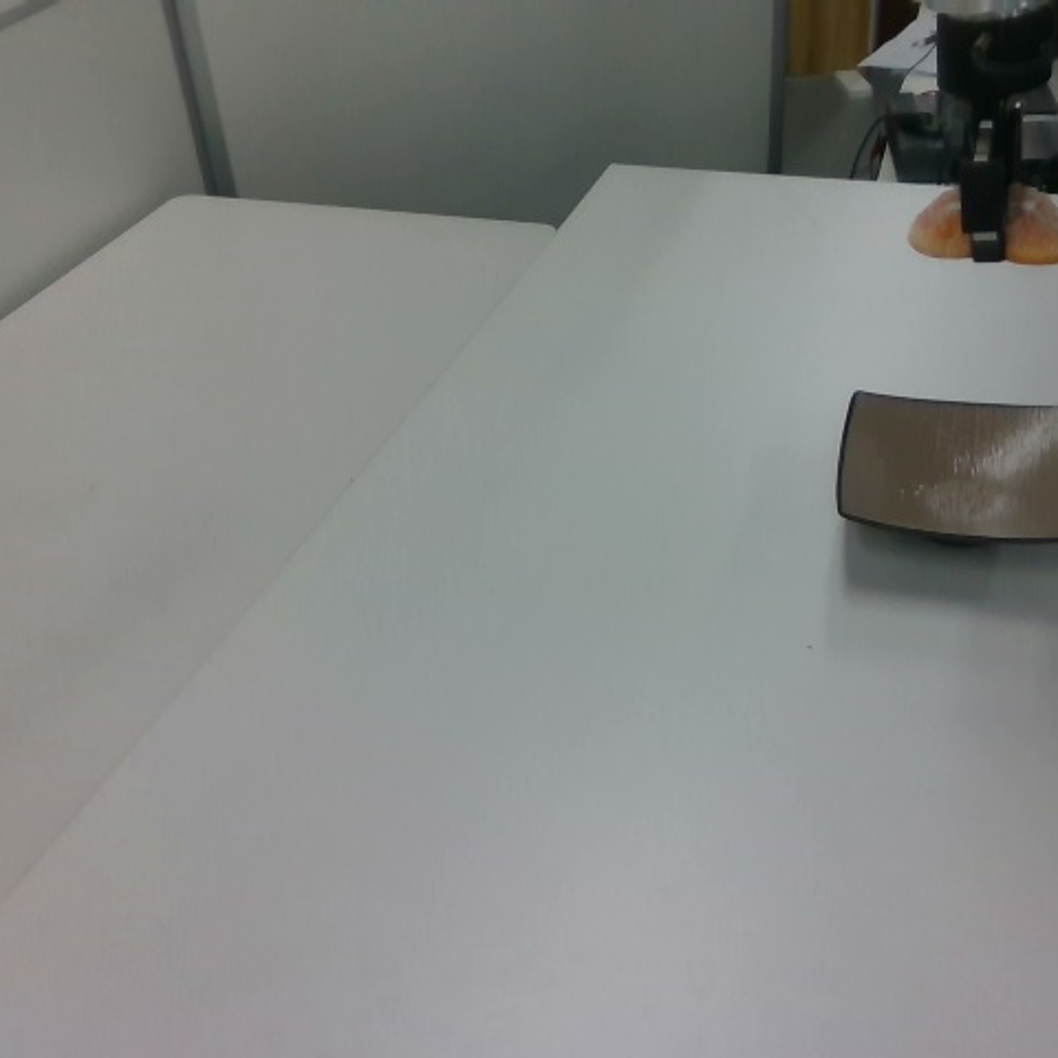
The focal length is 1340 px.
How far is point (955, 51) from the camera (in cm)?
89.9
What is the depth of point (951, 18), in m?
0.920
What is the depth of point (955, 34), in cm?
89.3
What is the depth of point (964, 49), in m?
0.893
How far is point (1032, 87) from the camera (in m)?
0.899
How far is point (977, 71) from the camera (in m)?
0.895
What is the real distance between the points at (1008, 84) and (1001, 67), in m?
0.013
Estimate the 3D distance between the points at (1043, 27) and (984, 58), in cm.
4.3
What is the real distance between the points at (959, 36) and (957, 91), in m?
0.036
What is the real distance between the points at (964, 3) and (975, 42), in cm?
2.8
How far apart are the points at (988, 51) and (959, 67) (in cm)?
2.2
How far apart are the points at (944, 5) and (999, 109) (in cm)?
7.8
